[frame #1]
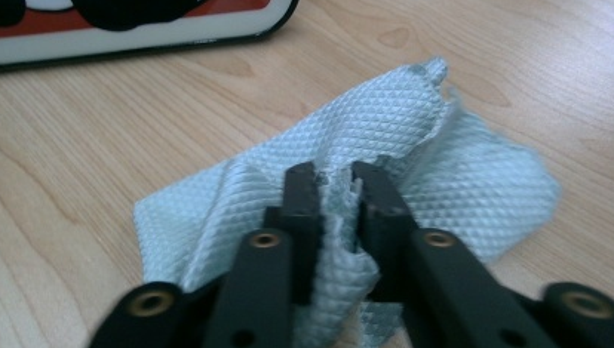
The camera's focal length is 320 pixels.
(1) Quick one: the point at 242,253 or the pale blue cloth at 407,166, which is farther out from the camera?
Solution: pale blue cloth at 407,166
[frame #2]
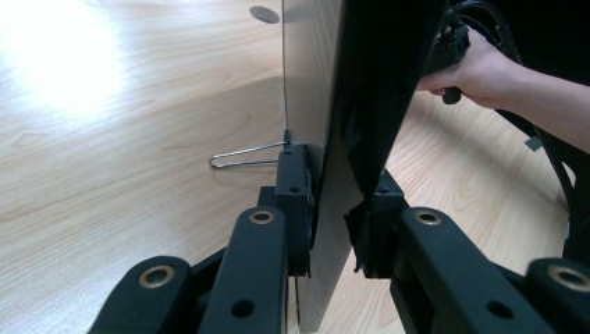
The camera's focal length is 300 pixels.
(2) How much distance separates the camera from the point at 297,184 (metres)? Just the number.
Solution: 0.087
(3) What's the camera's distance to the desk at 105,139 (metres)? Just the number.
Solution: 0.249
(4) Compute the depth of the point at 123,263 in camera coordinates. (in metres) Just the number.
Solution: 0.198
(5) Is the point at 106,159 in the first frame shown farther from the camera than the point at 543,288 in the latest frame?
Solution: Yep.
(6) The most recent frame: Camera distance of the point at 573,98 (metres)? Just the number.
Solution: 0.328
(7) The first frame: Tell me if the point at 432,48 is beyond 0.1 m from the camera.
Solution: Yep.
